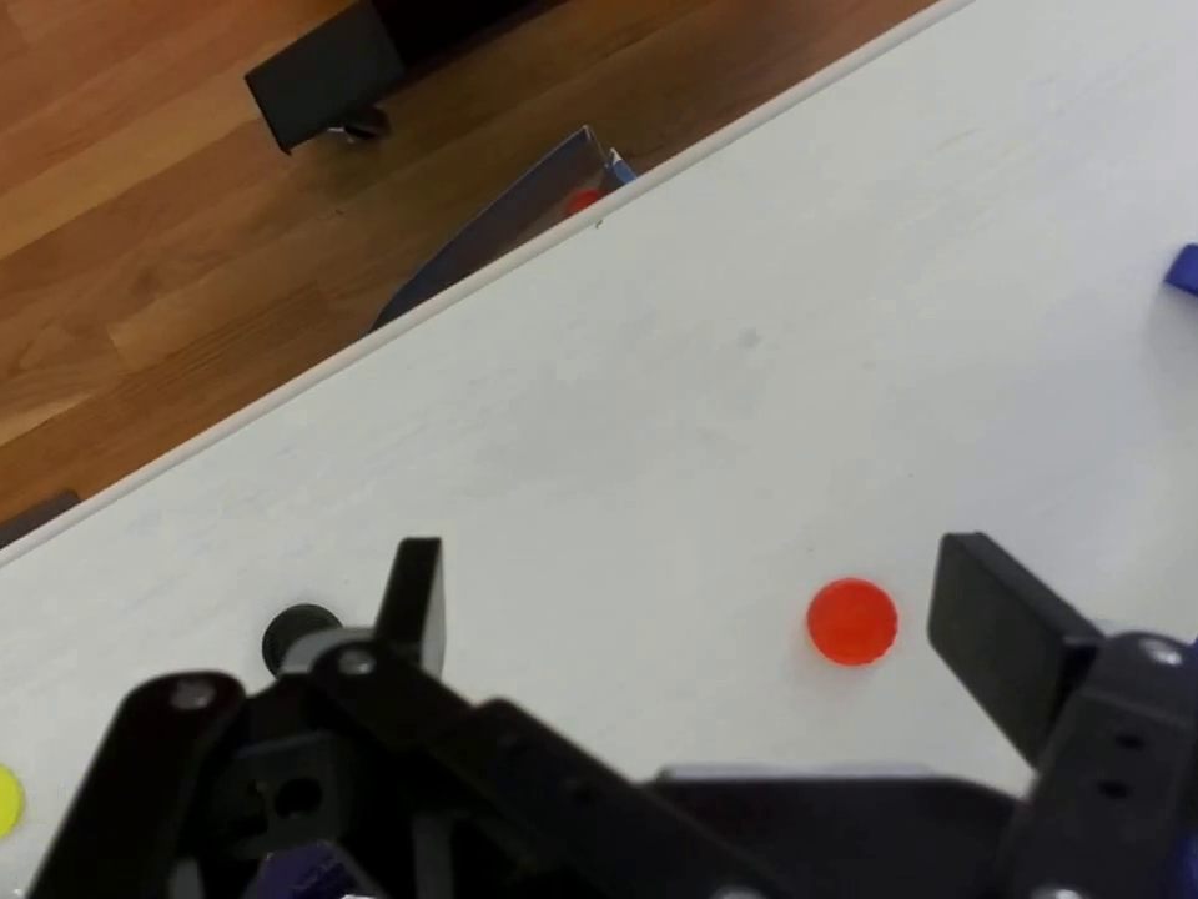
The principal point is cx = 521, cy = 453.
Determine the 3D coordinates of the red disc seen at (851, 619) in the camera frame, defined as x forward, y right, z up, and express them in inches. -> (13.4, 4.8, -2.4)
